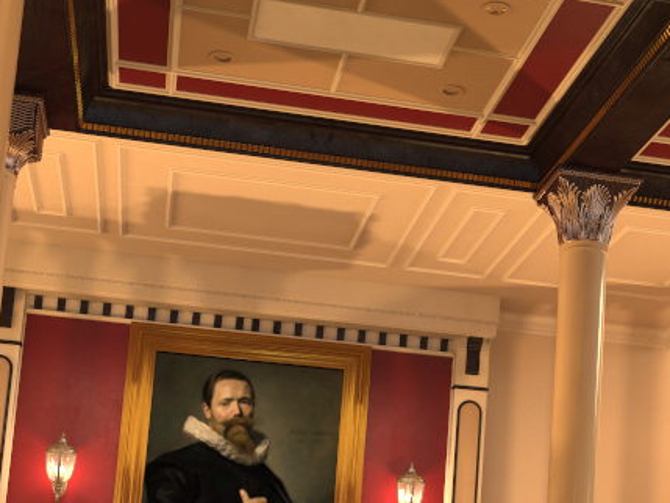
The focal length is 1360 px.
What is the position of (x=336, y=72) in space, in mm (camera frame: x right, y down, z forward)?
(10, -1192, 9677)

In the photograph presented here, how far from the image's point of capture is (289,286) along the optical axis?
1439cm

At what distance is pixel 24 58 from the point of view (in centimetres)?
918

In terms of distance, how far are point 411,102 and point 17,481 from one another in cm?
625

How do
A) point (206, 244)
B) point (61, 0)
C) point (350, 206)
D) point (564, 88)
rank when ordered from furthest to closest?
1. point (206, 244)
2. point (350, 206)
3. point (564, 88)
4. point (61, 0)

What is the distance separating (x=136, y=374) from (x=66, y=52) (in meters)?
5.74

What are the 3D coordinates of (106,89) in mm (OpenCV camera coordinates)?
(-1620, -1111, 10204)

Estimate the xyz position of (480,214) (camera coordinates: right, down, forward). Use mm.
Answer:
(1309, -320, 12396)

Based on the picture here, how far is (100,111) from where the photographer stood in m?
10.3

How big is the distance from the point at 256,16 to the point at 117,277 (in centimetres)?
566

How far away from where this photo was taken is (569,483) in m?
9.51

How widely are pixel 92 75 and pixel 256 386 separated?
526 cm

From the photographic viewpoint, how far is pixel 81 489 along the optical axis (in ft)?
45.4

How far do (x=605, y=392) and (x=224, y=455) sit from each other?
14.4ft

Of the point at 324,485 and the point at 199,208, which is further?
the point at 324,485

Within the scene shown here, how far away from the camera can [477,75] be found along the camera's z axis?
31.3 ft

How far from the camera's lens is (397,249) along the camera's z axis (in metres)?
13.4

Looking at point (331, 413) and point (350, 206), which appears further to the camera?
point (331, 413)

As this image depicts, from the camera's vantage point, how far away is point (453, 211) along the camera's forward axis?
12.4m

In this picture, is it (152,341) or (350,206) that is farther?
(152,341)

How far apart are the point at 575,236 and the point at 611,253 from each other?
3151 millimetres

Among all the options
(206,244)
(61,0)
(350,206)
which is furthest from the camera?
(206,244)

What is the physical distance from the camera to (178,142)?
33.9 ft
